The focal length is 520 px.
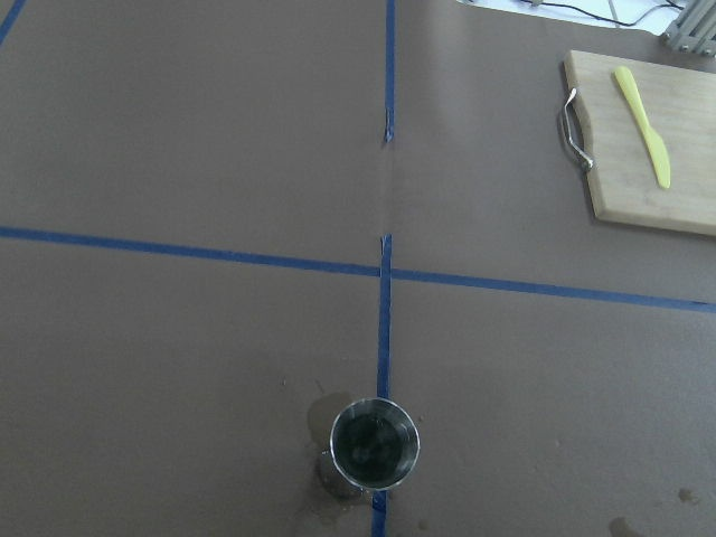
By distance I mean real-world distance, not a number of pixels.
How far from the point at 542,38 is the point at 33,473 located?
68.5cm

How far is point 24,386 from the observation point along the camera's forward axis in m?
0.374

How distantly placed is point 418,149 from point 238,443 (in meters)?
0.330

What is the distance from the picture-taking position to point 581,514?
0.386 metres

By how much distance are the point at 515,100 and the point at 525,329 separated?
0.919 feet

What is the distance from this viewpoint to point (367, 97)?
556 mm

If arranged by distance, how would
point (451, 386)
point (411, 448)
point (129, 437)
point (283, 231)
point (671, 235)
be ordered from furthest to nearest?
point (671, 235) > point (283, 231) > point (451, 386) > point (129, 437) > point (411, 448)

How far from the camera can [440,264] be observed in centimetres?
47.1

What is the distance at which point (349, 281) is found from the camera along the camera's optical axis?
1.477ft

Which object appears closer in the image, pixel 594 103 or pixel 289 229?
pixel 289 229

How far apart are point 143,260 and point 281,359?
14.3 centimetres

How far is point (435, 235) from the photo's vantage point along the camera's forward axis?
486 mm

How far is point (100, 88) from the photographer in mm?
510

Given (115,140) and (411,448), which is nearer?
(411,448)

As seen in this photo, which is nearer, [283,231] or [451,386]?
[451,386]

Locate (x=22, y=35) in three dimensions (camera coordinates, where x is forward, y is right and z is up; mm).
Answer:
(529, -344, 242)

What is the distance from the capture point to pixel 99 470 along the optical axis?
0.355m

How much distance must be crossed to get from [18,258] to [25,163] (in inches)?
3.84

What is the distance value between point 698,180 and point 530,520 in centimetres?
39.9

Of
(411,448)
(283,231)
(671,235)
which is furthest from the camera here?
(671,235)

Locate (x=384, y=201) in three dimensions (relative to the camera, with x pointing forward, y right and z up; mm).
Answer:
(496, 24, 66)

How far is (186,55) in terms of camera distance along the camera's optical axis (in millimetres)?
547

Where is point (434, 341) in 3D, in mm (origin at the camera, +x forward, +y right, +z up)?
(435, 64, -59)
